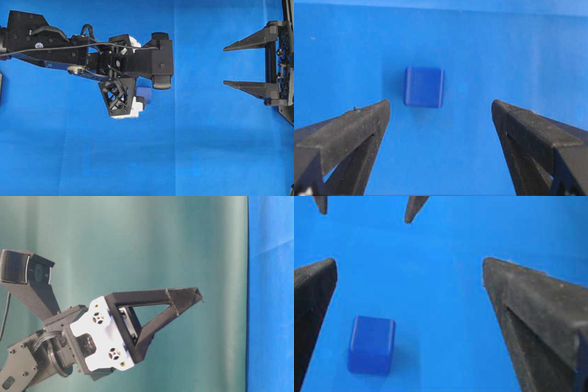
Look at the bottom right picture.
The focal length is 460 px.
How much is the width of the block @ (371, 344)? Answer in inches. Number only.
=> 1.5
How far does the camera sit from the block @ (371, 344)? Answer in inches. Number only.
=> 15.9
